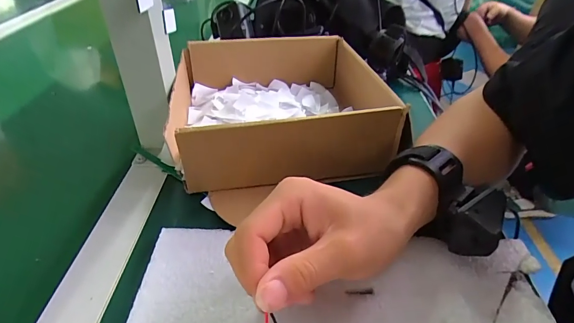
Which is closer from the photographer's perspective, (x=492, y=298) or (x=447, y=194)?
(x=492, y=298)

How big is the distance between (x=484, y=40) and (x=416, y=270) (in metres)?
1.429

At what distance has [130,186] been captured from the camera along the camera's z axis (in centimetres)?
34.0

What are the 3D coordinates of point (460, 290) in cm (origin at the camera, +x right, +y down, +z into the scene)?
(12.1, 8.9, 25.1)

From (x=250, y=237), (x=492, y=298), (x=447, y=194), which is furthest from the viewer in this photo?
(x=447, y=194)

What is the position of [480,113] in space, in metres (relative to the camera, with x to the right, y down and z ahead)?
(0.176, -0.044, 0.329)

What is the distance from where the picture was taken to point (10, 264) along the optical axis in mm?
667

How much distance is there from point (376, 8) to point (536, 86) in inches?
12.08

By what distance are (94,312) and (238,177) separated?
0.146 metres

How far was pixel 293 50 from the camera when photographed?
1.557ft

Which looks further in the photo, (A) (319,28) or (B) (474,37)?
(B) (474,37)

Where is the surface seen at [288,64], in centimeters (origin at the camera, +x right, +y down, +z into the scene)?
(0.2, -13.3, 49.4)

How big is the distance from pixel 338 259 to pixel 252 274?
46mm

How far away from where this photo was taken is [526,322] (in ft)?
0.745

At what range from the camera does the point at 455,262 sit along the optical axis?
270 millimetres

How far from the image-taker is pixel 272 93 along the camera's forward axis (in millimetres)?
429

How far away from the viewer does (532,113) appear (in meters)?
0.279

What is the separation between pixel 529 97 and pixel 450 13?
1140 millimetres

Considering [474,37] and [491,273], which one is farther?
[474,37]

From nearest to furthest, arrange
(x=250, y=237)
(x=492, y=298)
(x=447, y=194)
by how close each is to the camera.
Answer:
(x=250, y=237) → (x=492, y=298) → (x=447, y=194)

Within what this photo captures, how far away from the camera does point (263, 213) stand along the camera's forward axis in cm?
19.8

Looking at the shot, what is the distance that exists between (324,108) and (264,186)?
0.143 meters

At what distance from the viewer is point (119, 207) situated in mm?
318
